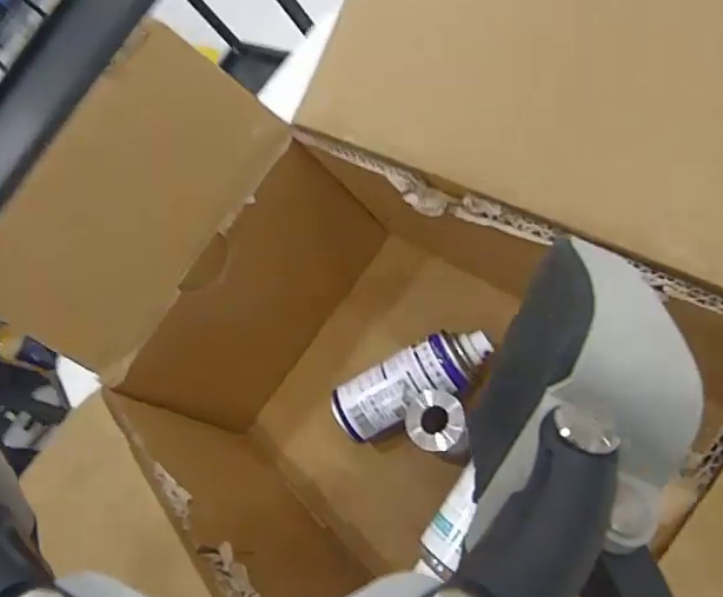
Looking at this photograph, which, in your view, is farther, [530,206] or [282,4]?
[282,4]

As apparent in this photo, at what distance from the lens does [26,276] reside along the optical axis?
35.4cm

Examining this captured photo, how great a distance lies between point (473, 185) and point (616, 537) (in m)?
0.223

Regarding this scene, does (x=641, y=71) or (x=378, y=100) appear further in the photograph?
(x=378, y=100)

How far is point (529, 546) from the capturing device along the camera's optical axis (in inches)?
2.96

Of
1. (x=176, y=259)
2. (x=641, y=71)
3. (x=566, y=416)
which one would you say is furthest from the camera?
(x=176, y=259)

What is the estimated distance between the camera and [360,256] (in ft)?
1.630

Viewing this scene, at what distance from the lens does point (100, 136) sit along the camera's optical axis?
0.355 meters

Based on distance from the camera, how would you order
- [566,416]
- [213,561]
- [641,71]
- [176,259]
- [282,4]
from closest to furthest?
[566,416] → [641,71] → [213,561] → [176,259] → [282,4]

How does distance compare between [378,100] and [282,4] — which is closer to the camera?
[378,100]

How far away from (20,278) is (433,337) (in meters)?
0.278

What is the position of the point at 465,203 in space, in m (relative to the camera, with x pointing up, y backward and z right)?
(0.046, -0.303, 0.052)

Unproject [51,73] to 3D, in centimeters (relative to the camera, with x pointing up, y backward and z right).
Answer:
(32.6, -77.0, -46.6)

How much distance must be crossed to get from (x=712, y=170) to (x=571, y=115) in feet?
0.203

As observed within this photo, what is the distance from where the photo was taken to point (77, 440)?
37.4 centimetres

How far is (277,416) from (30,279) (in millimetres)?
237

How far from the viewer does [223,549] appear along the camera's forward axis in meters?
0.329

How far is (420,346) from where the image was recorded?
0.408 m

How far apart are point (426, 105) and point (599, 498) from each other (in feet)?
0.896

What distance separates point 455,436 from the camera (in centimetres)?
37.0

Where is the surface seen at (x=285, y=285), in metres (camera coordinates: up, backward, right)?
(0.005, -0.460, -0.063)

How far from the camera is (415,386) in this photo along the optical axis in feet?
1.321

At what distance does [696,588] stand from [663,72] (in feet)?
0.615
